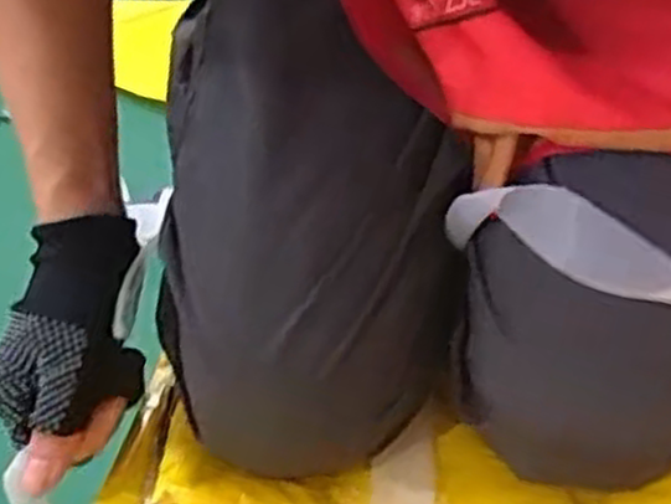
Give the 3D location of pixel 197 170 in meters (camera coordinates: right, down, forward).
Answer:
(-0.063, -0.038, 0.432)

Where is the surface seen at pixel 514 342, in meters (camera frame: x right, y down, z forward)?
(0.080, 0.039, 0.416)

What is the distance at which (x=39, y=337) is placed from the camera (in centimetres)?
44.4

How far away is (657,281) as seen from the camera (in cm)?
37.2

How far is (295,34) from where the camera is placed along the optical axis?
1.408ft

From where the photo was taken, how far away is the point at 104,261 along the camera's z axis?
0.47 m

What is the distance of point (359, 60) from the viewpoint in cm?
43.5

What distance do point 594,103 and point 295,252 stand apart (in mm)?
142

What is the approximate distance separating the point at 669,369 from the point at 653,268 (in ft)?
0.16

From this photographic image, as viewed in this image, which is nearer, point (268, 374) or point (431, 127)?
point (268, 374)

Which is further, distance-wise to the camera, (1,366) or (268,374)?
(1,366)

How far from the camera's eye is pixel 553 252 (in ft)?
1.29

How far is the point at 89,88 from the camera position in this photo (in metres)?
0.45

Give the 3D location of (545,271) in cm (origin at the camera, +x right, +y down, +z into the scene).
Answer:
(9.5, 0.8, 41.5)

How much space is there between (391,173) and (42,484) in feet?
0.67

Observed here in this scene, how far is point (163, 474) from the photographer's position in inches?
17.32

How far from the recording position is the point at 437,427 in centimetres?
46.1

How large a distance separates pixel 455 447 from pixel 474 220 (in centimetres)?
11.0

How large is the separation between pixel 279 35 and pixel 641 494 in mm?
265

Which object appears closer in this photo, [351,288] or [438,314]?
[351,288]

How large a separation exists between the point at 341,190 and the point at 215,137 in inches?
2.61
